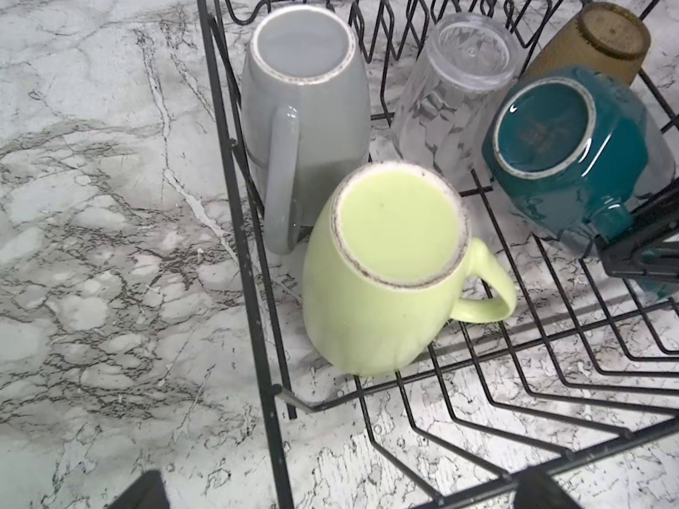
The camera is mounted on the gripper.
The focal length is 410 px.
How far ahead, along the approach direction, is the dark teal mug seen at (567, 154) from the gripper fingers in millimetres? Roughly is fine.

~126 mm

How far vertically does the dark teal mug seen at (567, 154) sit from the gripper's forward line, in the gripper's own frame in millimetres? Roughly is fine.

42 mm up

Estimate the straight-line distance from the gripper tips to the grey mug seen at (306, 88). (in millimetres) Roughly is fine.

~162 mm

Report the distance the rack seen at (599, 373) lies ahead of the fingertips along the gripper's heading. (in millimetres) Roughly is fine.

~146 mm

Advance the TCP 170 mm along its approach direction: would it remain short of the pale yellow-green mug seen at (391, 258)? True or false?

false

Relative to the gripper, is the pale yellow-green mug seen at (391, 258) on the left? True or false?

false

My fingers vs the rack: how far apart, left to right in millimetres? Roughly is fine.

175 mm right

